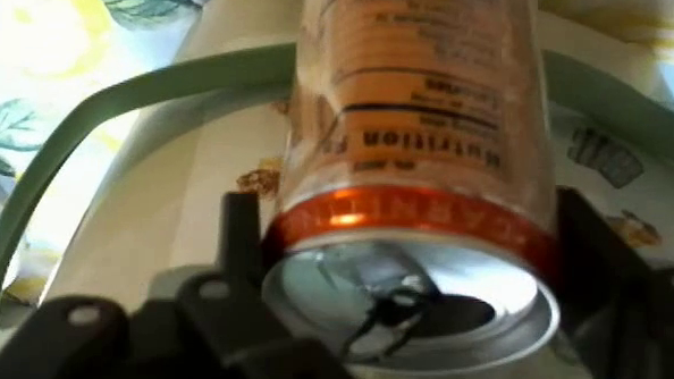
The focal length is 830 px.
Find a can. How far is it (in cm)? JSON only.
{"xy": [411, 228], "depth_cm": 13.5}
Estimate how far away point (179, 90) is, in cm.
26.5
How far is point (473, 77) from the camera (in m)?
0.151
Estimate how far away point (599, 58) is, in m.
0.316
